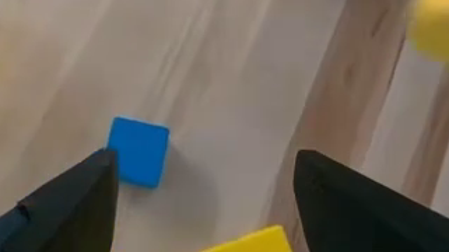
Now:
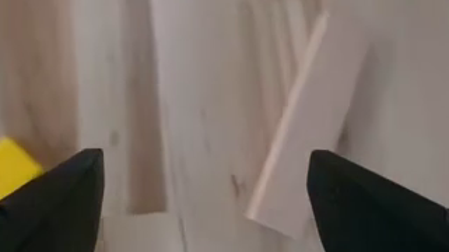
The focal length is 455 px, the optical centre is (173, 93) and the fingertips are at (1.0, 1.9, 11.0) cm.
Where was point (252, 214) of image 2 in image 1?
out of view
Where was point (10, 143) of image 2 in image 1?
[284, 234]
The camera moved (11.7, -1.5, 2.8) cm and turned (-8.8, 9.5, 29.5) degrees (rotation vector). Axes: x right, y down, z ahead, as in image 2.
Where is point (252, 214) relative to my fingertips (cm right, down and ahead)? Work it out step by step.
Same point in image 1: out of view, so can't triangulate
Depth by eye ≈ 23.3 cm
Right of the camera = (x − centre x) × depth ÷ focal length = (252 − 173) × 23.3 ÷ 455 = 4.0 cm
Down from the camera = (y − centre y) × depth ÷ focal length = (214 − 93) × 23.3 ÷ 455 = 6.2 cm
From the fingertips = (right, down, depth) − fingertips = (4.0, 6.2, 23.3) − (1.0, 1.9, 11.0) = (3.0, 4.3, 12.3) cm
Would the fingertips close on that exact spot? no
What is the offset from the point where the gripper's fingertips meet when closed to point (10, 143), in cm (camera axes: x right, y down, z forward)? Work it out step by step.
Same point in image 1: (284, 234)
Lens distortion: small
With the camera's turn undone = (284, 234) rotated by (8.8, -9.5, -29.5) degrees = (242, 110)
Parallax in x = 242 − 10 = 232 px
Pixels from centre = 242 − 173 = 69 px
Depth = (focal length × move right − pixels from centre × move ahead) ÷ parallax = (455 × 11.7 − 69 × 2.8) ÷ 232 = (5323.5 − 193.2) ÷ 232 = 5130.3 ÷ 232 = 22.1 cm
Right of the camera = (x − centre x) × depth ÷ focal length = (10 − 173) × 22.1 ÷ 455 = -7.9 cm
Down from the camera = (y − centre y) × depth ÷ focal length = (143 − 93) × 22.1 ÷ 455 = 2.4 cm
From the fingertips = (right, down, depth) − fingertips = (-7.9, 2.4, 22.1) − (1.0, 1.9, 11.0) = (-8.9, 0.5, 11.1) cm
Would the fingertips close on that exact spot? no
